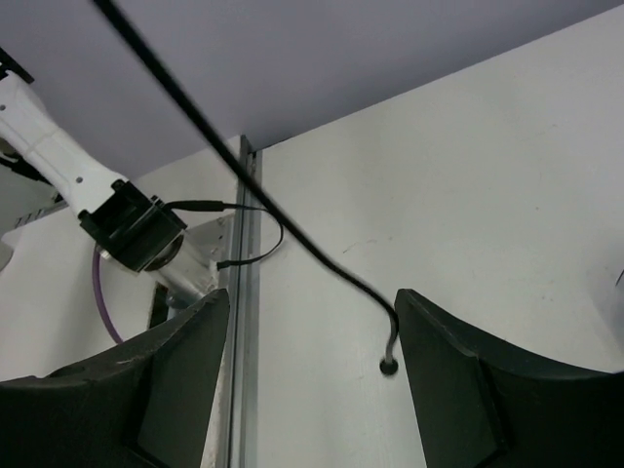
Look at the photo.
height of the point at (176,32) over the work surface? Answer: 7.8 in
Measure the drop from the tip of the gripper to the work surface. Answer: 9.2 in
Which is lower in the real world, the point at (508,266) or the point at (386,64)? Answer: The point at (508,266)
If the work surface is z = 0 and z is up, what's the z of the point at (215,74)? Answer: 4.9 in
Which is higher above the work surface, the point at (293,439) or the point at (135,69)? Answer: The point at (135,69)
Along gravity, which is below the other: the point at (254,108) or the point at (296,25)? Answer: The point at (254,108)
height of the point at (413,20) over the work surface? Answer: 3.0 in
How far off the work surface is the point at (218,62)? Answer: 5.4 in
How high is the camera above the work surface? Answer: 14.0 in
